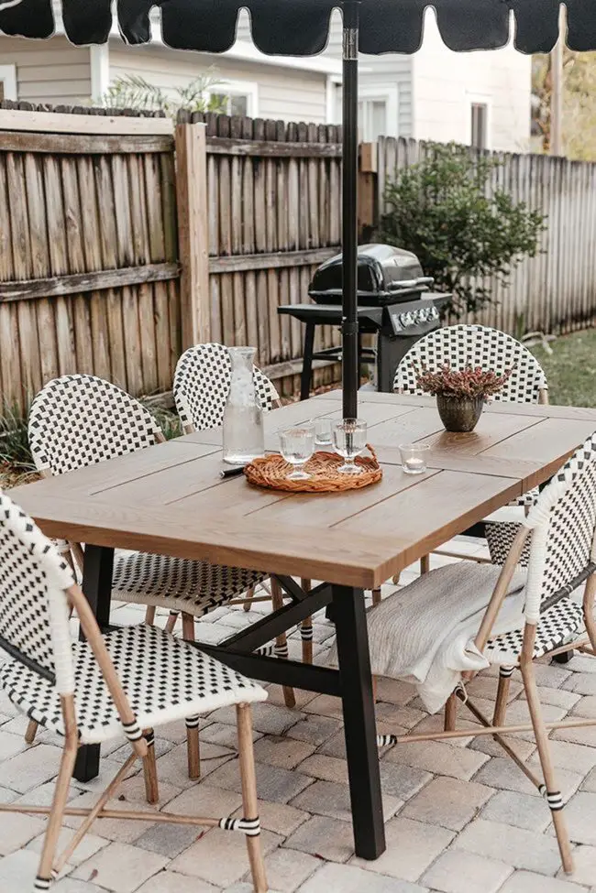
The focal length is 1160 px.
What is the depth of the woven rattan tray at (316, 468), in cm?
296.5
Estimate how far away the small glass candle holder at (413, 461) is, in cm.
302.3
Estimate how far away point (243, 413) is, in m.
3.12
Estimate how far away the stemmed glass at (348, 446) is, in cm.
313.3
